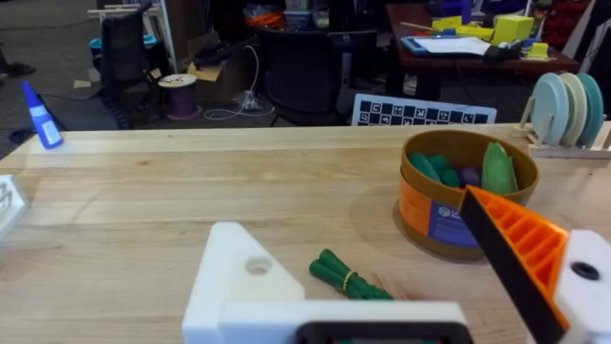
**Question:** How long would a straight line from the dark-green vegetable @ [341, 277] to the blue screwdriver @ [41, 118] be? [meters]
**Answer:** 0.56

**Question:** At what distance from the camera does the blue screwdriver @ [41, 118] appear? [meters]
**Answer:** 0.58

**Question:** Estimate the camera's range to the dark-green vegetable @ [341, 277]. [meters]
**Answer:** 0.35

**Question:** Seen from the camera, which is farther off, pixel [307, 218] or pixel [294, 174]?
**Answer:** pixel [294, 174]

**Question:** How far away from the viewer does pixel [588, 44] sit? [meters]
**Answer:** 2.38

**Question:** distance from camera to pixel [274, 92]? [meters]
**Answer:** 1.90

**Question:** Please identify which of pixel [58, 49] and pixel [462, 114] is nearest the camera.
**Answer:** pixel [462, 114]

**Question:** How far is pixel [294, 174] from pixel [58, 49]? [meters]
**Answer:** 5.16

